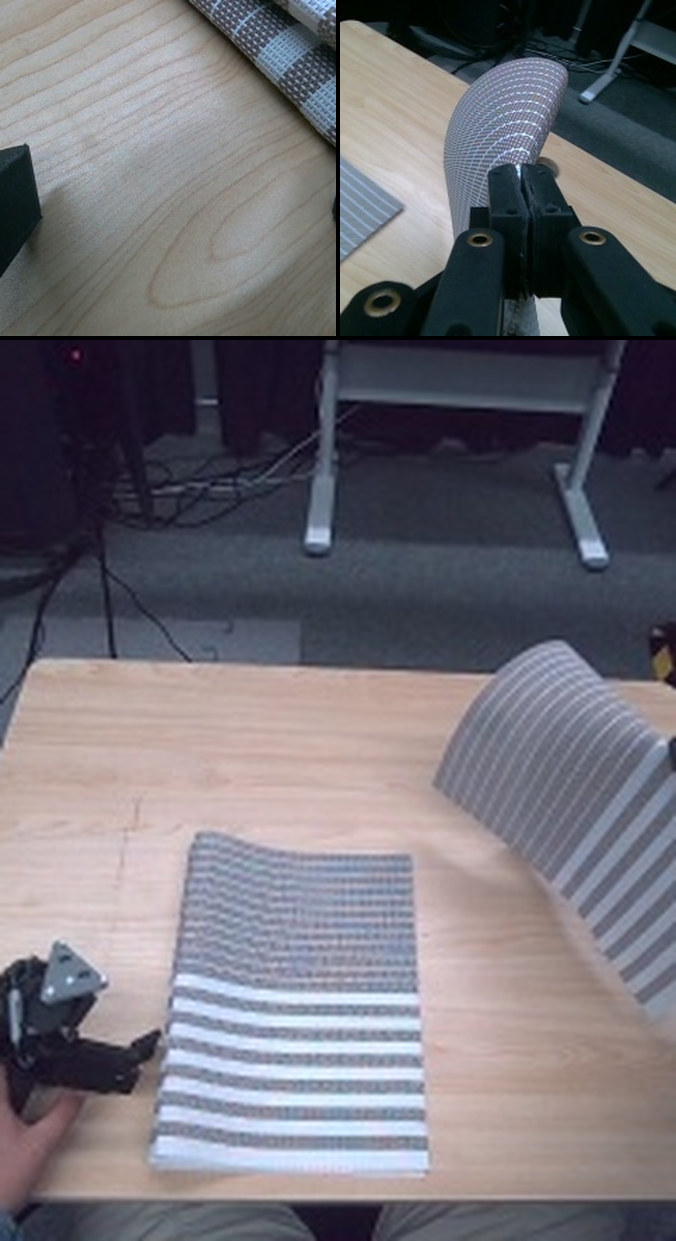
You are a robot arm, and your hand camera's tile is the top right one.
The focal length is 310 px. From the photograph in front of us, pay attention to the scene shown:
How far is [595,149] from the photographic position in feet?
5.029

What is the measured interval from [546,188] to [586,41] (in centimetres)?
218.2

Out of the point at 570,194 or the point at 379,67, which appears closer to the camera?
the point at 570,194

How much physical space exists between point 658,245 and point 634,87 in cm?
177.7

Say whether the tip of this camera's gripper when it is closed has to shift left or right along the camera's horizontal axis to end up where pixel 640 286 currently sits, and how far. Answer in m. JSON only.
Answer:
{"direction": "right", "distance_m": 0.021}

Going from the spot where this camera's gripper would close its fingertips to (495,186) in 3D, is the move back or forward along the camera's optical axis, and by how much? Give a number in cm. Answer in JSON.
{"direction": "back", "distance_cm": 2.2}

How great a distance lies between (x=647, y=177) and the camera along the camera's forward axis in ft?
4.867

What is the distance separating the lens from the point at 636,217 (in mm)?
459

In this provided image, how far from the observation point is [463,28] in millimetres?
1655

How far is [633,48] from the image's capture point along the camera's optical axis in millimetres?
2030

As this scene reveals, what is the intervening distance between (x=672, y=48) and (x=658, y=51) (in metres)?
0.070

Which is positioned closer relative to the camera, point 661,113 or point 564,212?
point 564,212

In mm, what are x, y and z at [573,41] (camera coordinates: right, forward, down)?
(447, 2129, -878)

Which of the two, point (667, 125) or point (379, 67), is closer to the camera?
point (379, 67)

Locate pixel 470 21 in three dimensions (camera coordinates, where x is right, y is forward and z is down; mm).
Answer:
(-200, 1612, -782)

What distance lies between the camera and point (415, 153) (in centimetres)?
44.8

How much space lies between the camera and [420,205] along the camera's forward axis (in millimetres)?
395

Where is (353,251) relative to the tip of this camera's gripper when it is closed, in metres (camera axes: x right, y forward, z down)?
(-0.180, 0.225, 0.089)

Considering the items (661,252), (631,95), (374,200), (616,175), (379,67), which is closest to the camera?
(374,200)

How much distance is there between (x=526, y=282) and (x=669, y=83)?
2.320 metres

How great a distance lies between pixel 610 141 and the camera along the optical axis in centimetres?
159.4

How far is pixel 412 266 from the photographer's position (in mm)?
342

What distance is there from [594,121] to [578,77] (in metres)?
0.404

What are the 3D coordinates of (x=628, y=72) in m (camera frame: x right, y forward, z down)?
(0.816, 2.102, -0.650)

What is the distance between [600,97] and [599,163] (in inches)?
56.71

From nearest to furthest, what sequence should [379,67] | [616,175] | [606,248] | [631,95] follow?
[606,248], [616,175], [379,67], [631,95]

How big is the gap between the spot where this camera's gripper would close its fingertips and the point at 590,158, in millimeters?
429
